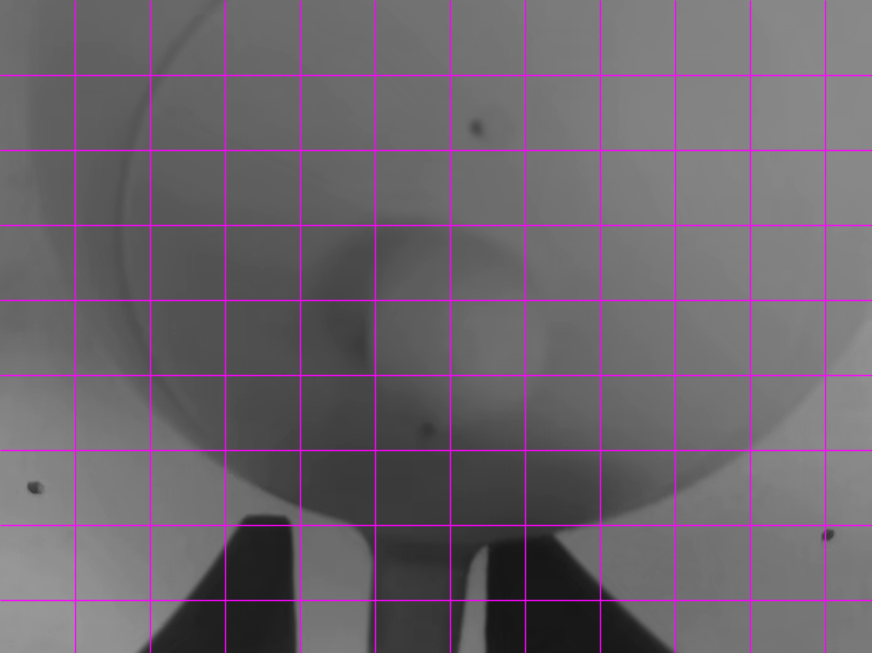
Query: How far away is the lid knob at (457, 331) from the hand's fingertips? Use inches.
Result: 2.4 inches
